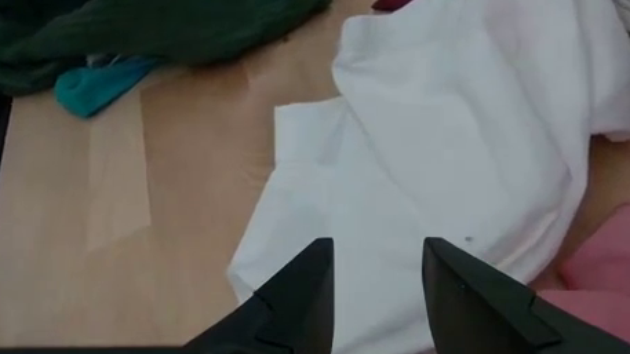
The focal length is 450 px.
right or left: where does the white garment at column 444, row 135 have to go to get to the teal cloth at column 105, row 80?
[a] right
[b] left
[b]
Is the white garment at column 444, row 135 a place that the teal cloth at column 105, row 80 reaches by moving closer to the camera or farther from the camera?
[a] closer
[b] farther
[a]
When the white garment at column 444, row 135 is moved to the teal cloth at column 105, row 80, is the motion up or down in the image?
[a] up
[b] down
[a]
